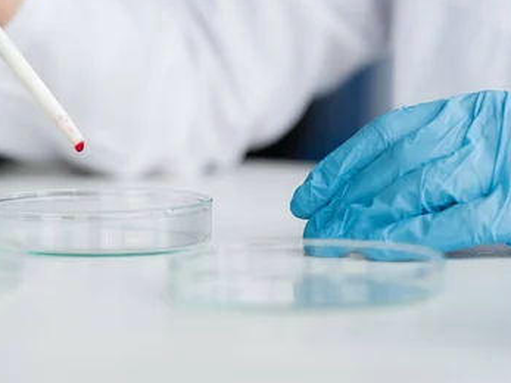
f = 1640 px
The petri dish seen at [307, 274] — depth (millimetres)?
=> Around 600 mm.
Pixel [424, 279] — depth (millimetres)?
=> Around 576 mm.
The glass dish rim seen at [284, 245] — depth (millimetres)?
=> Around 632 mm.
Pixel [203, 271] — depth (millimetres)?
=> Around 584 mm.
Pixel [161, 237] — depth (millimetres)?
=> Around 663 mm.
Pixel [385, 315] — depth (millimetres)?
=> Around 565 mm.
